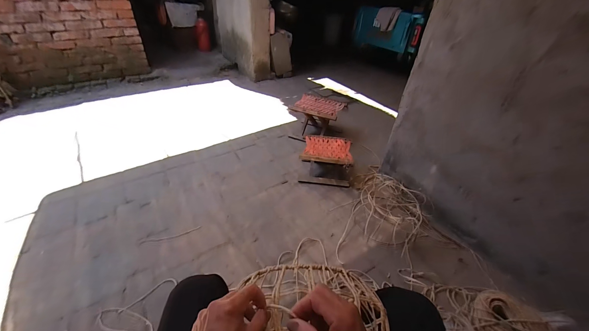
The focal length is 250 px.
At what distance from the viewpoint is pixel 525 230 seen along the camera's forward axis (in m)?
0.955

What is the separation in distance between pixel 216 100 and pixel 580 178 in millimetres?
2346

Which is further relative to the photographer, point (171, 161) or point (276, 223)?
point (171, 161)

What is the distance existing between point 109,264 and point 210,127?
3.834 feet

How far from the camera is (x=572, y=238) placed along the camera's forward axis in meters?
0.958

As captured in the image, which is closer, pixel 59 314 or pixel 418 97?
pixel 59 314

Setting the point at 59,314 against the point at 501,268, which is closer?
the point at 59,314

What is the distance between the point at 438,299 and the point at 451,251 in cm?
24.6

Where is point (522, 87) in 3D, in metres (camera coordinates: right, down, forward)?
(0.741, -0.254, 0.813)

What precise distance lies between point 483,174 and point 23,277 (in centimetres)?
177.2

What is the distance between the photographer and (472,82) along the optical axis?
36.80 inches

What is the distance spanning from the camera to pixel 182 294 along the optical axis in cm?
46.6

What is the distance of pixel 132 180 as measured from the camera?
136.6 cm

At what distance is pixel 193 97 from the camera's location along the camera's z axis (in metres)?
2.366

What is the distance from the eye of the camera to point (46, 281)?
907mm

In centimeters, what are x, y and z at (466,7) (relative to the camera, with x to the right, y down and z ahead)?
(59.8, -55.1, 87.2)

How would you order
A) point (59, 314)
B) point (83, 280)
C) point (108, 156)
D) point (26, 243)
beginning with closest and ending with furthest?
point (59, 314) → point (83, 280) → point (26, 243) → point (108, 156)

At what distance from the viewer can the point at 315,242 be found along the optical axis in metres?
1.111

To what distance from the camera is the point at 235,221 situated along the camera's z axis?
46.18 inches

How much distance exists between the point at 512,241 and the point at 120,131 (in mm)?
2300

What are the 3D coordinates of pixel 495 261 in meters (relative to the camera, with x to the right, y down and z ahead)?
(0.875, 0.419, 1.088)

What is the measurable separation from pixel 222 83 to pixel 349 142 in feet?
5.789

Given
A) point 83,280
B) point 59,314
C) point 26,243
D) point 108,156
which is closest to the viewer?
point 59,314
